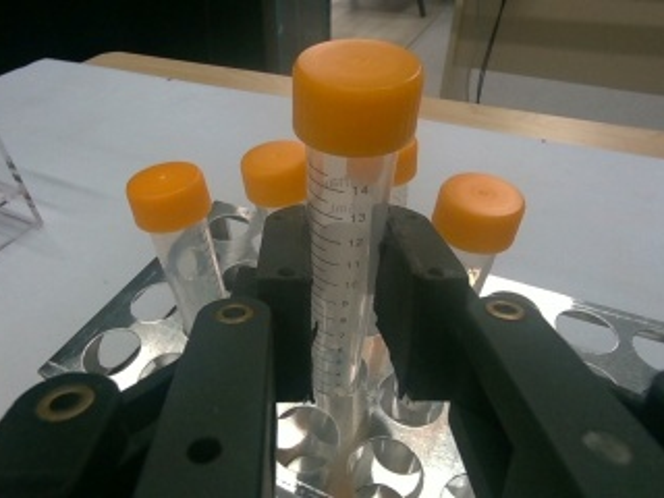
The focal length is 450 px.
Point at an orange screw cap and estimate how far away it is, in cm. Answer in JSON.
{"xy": [272, 160], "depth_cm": 12.6}
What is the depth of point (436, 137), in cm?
40.3
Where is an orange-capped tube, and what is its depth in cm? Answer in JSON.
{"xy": [480, 202], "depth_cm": 10.9}
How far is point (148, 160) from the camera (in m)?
0.382
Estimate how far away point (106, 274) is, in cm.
28.0
